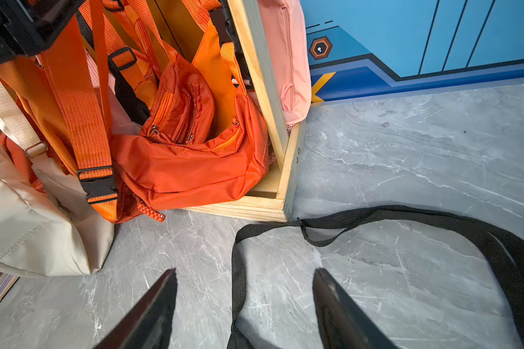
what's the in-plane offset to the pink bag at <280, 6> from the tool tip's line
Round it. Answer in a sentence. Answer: Move the gripper 5 centimetres right and 15 centimetres up.
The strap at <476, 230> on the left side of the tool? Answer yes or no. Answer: no
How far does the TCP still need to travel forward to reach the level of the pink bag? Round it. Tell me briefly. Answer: Roughly 33 centimetres.
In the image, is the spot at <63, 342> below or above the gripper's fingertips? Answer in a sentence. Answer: The spot at <63, 342> appears below the gripper's fingertips in the image.
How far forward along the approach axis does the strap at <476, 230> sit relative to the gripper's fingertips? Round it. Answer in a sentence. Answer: It's 12 centimetres.
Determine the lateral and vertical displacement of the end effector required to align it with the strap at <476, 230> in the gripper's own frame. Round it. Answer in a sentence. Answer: The alignment correction needed for the strap at <476, 230> in the gripper's frame is 27 centimetres right and 8 centimetres down.
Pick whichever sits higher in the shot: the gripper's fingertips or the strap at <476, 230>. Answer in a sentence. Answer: The strap at <476, 230> is higher in the shot.
